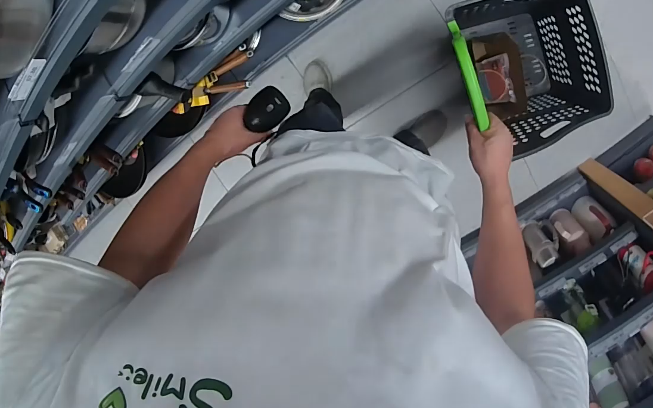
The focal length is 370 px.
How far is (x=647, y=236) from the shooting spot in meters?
0.775

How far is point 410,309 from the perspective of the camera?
0.843ft

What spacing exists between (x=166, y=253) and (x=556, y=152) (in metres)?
1.500

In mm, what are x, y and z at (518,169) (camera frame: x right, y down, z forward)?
(782, -128, 1345)

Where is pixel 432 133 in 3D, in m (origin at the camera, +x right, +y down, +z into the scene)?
(0.380, -0.249, 1.263)

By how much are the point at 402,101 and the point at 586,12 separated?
766 millimetres

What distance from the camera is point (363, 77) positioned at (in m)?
1.319

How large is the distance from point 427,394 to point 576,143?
4.956 ft

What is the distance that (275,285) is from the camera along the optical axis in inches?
9.77

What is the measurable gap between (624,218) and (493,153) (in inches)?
32.15

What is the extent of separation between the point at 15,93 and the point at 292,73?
3.568 ft

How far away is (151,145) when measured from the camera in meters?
1.405

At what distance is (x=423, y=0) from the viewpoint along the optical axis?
1.144 metres

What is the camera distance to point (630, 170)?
106.2 centimetres

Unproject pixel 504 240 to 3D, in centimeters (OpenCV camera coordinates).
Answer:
(25.5, 5.6, 48.0)

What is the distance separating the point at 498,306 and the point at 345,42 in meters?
1.119

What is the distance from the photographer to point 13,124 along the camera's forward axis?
46.9 centimetres

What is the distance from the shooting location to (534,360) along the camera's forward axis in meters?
0.279
